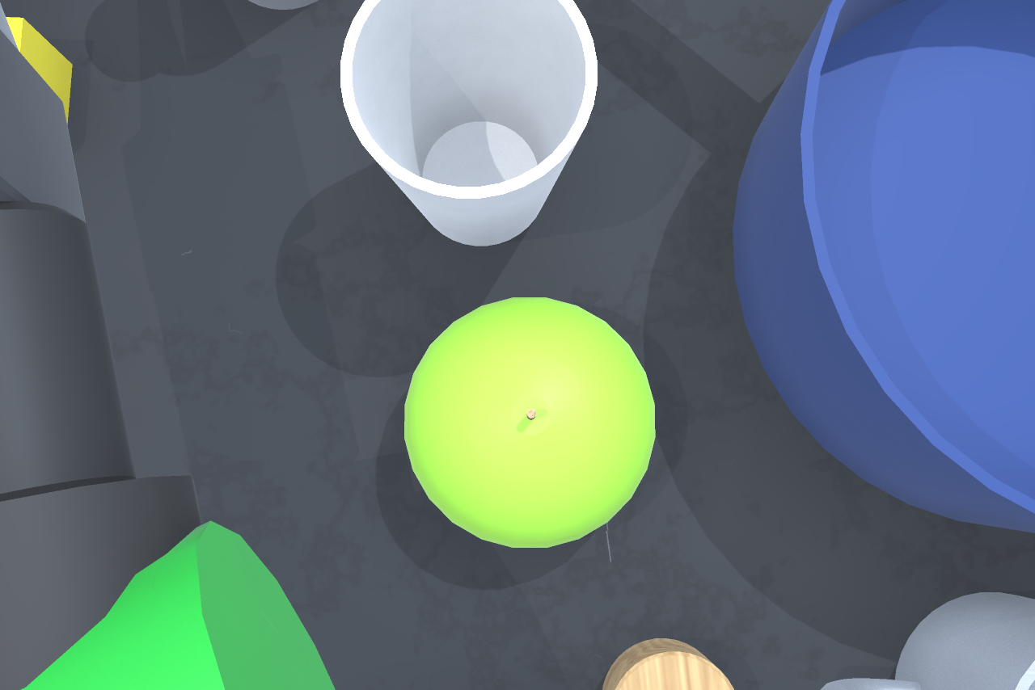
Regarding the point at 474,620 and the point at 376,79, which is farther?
the point at 474,620

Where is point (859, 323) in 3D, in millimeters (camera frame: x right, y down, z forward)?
(116, -7, 418)

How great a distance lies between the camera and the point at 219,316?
0.42 meters

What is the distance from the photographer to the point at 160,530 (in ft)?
0.86

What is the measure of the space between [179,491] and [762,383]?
0.715 ft

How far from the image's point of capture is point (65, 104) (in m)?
0.43

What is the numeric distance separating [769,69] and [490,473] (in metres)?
0.18

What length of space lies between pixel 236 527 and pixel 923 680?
0.748 feet

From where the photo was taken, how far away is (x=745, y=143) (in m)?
0.43

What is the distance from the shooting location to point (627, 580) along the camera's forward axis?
0.41 m

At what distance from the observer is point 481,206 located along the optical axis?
12.84 inches

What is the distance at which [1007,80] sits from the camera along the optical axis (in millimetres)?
428

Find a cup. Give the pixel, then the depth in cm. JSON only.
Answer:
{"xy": [471, 104], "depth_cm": 41.1}

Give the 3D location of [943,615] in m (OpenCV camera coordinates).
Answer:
(0.139, 0.088, 0.401)

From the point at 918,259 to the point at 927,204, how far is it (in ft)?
0.07

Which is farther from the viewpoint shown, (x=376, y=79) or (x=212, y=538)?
(x=376, y=79)

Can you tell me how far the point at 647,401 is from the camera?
367 mm

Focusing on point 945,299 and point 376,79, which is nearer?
point 376,79
